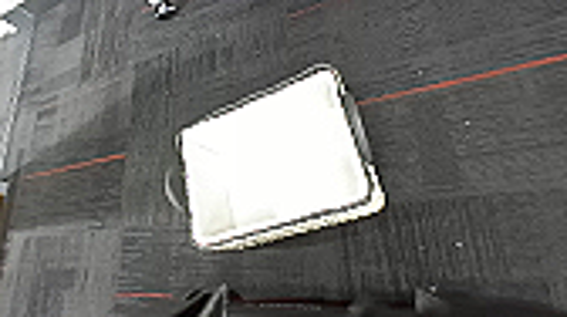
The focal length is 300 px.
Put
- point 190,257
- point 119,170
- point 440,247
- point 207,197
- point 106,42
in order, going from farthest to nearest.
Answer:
1. point 106,42
2. point 119,170
3. point 190,257
4. point 207,197
5. point 440,247

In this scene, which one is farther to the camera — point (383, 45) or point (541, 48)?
point (383, 45)

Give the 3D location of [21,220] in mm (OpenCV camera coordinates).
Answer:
(-1031, 244, 1190)

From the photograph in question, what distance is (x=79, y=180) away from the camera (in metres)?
1.097

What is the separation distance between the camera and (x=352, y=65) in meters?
0.742

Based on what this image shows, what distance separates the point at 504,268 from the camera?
52.3 cm

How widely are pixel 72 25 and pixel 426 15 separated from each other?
1537 mm

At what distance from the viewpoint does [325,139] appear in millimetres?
701

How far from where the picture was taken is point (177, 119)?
95.8cm

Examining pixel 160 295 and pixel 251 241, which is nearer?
pixel 251 241

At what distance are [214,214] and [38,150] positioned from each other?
105.9 cm

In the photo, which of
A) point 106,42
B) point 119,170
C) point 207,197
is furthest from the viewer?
point 106,42

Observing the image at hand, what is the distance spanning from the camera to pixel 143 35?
1.142m

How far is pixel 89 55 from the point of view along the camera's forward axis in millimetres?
1272

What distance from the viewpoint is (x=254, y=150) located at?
0.783 m

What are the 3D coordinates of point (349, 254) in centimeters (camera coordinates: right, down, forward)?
(16.1, 20.4, 64.1)

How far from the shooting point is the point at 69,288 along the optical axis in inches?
38.60

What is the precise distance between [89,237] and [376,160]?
0.960 m

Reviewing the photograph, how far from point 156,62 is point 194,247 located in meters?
0.685

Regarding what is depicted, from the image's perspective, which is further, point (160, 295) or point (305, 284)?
point (160, 295)

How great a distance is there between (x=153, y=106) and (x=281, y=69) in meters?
0.486

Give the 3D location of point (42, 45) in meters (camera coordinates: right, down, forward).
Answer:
(-1.182, -0.588, 1.483)

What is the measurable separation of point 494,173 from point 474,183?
0.129 ft
